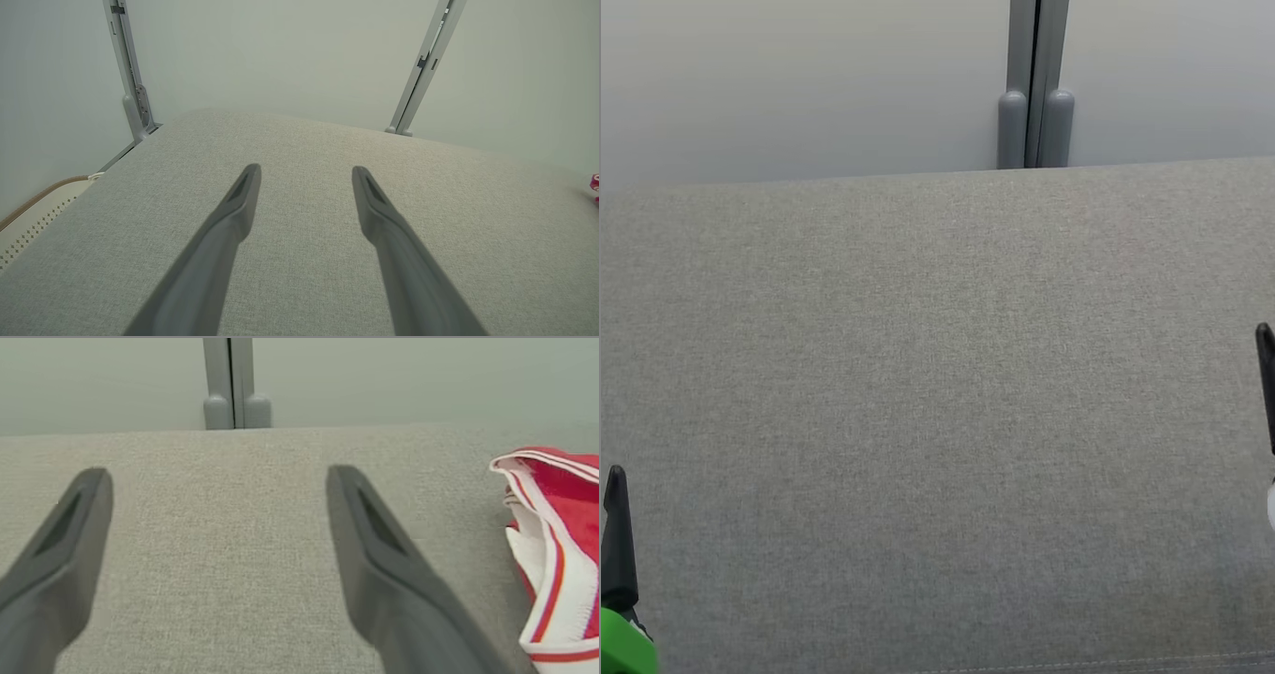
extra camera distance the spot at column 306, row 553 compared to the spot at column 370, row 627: 0.267 m.
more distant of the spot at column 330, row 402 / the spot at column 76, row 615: The spot at column 330, row 402.
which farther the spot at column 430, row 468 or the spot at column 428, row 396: The spot at column 428, row 396.
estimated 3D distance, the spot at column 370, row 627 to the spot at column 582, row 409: 0.878 m.
